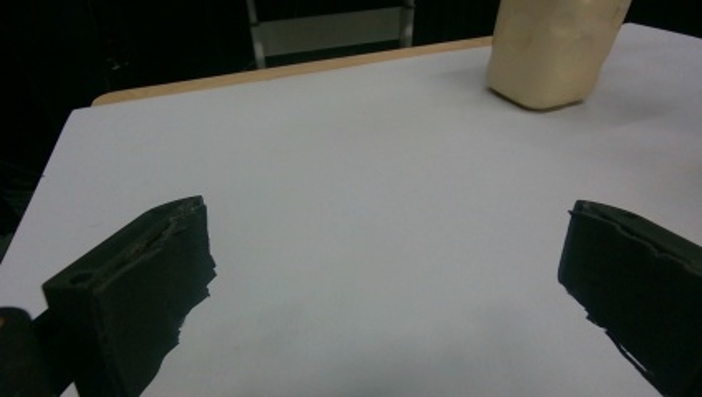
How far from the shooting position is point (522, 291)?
0.18 metres

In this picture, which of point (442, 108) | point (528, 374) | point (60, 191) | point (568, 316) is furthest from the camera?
point (442, 108)

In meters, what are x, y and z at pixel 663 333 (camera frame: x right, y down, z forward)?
(0.057, 0.025, 0.065)

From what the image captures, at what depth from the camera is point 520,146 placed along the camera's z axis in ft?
0.96

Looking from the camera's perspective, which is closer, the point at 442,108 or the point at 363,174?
the point at 363,174

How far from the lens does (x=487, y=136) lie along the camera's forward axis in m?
0.30

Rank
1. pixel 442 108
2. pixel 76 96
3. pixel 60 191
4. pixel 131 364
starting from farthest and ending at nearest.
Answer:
1. pixel 76 96
2. pixel 442 108
3. pixel 60 191
4. pixel 131 364

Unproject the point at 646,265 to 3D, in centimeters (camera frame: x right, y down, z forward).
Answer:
(5.6, 1.3, 6.7)

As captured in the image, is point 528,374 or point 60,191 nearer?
point 528,374

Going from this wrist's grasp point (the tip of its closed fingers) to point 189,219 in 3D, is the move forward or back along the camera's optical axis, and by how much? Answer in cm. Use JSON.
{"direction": "back", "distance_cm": 3.3}

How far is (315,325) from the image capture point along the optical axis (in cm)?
16.9

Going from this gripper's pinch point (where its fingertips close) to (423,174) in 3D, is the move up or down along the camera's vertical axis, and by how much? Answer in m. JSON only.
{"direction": "up", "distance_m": 0.024}

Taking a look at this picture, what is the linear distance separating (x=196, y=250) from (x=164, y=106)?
0.34m

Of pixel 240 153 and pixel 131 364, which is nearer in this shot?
pixel 131 364

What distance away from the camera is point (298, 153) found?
28.8 cm

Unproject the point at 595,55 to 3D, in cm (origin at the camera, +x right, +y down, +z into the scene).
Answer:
(21.6, -12.6, 31.2)

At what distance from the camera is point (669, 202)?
0.766 ft

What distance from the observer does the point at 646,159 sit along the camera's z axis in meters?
0.27

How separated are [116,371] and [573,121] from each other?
0.37 meters

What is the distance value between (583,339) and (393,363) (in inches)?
3.44

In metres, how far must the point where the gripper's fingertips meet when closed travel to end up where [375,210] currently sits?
0.12

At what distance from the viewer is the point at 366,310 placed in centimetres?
17.5

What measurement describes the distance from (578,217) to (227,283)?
164 mm

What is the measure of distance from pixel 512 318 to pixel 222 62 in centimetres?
163.4

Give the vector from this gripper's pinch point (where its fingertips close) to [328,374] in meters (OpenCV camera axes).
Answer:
(-0.019, 0.068, 0.039)

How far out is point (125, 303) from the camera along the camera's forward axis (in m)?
0.06

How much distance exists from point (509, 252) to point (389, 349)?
9.2 centimetres
